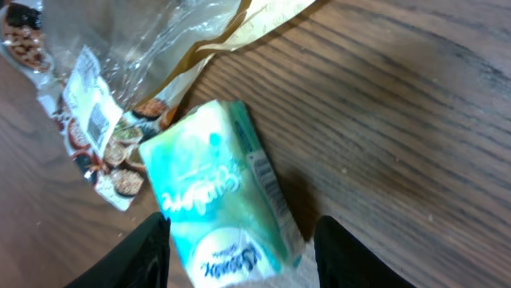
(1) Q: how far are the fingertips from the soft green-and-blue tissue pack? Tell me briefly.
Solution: Looks like 0.031m.
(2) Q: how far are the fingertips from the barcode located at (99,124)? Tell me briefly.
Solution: Looks like 0.101m.
